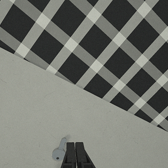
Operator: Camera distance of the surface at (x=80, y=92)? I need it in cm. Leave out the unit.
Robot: 16.2
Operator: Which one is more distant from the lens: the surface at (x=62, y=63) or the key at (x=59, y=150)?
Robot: key at (x=59, y=150)
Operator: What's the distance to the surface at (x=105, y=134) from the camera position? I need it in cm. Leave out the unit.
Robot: 18.5
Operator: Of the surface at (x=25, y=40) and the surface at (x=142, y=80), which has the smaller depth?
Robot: surface at (x=25, y=40)
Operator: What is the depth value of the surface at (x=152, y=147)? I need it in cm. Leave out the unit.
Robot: 20.4
